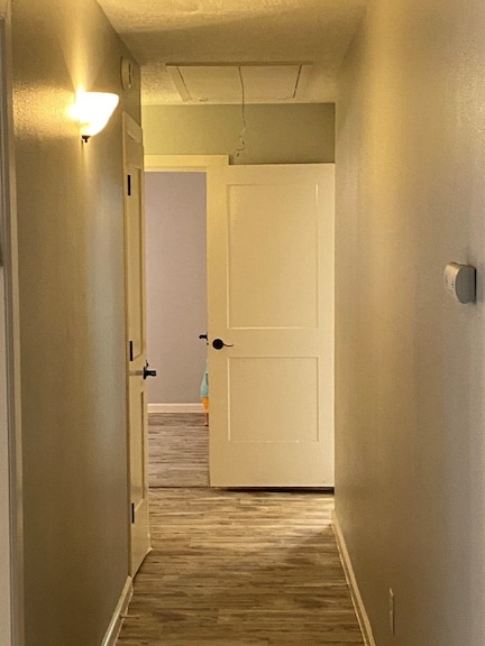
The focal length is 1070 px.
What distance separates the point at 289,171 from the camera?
674cm

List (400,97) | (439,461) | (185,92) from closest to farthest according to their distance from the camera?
(439,461) < (400,97) < (185,92)

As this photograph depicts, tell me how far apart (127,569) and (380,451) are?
1611 millimetres

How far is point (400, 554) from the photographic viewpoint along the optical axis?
10.2 feet

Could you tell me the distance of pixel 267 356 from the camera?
6.81 metres

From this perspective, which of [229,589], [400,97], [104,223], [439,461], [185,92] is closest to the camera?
[439,461]

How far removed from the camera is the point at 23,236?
2586mm

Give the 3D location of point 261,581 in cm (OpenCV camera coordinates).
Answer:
(9, 122, 499)

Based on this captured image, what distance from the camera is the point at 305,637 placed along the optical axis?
426 cm

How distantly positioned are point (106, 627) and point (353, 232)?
1999 millimetres

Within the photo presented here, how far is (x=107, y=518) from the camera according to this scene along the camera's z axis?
411 cm

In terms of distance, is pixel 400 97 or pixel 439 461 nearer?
pixel 439 461

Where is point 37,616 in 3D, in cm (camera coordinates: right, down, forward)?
(-54, 77, 277)

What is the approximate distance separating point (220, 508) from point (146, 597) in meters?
1.69

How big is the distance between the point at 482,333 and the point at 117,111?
2878mm

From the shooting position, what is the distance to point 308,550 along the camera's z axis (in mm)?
5511

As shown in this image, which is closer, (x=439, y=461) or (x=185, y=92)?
(x=439, y=461)

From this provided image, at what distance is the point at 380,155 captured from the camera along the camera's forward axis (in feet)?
12.0

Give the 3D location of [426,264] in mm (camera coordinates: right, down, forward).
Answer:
(437, -140, 2580)

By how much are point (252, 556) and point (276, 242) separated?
7.15 feet

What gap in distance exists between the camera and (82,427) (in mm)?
3494

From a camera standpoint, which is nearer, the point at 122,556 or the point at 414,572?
the point at 414,572

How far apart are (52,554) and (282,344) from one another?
155 inches
